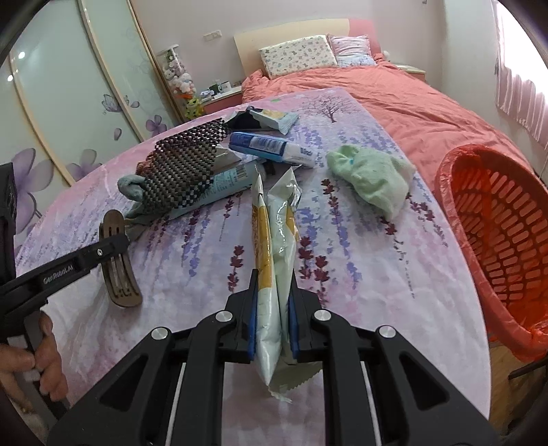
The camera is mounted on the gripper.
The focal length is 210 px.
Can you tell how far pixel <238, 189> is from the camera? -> 19.7 cm.
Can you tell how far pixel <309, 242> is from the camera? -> 15.0 cm.
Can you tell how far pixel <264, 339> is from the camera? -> 7.3 cm.
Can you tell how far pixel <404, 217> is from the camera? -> 14.1 cm.
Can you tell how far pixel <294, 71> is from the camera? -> 154.1 cm.
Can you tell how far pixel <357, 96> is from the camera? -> 97.8 cm.
